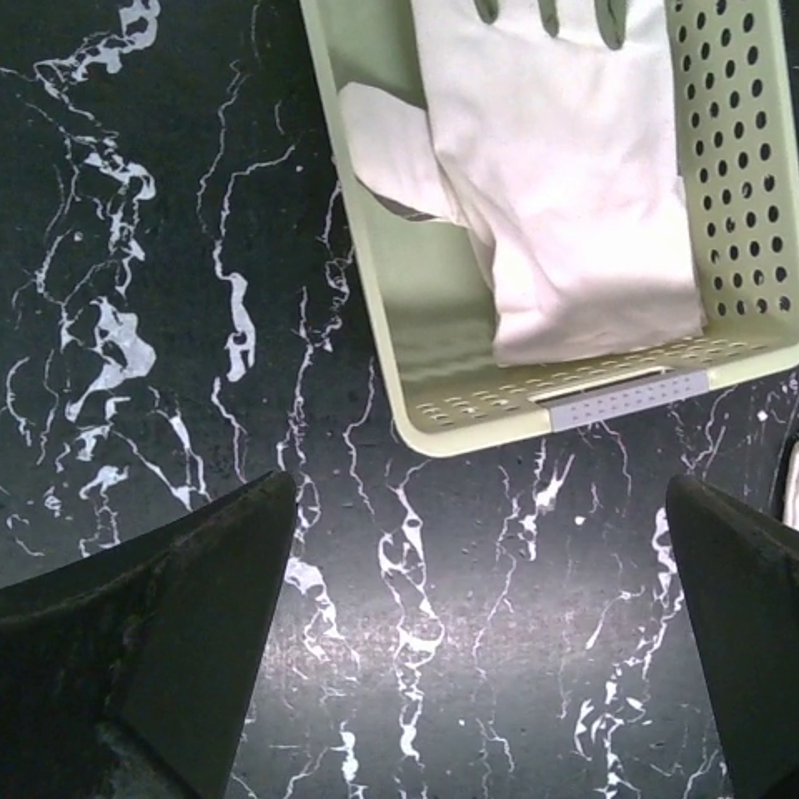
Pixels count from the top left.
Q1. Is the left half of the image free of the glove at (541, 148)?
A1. Yes

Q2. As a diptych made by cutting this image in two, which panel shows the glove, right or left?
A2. Right

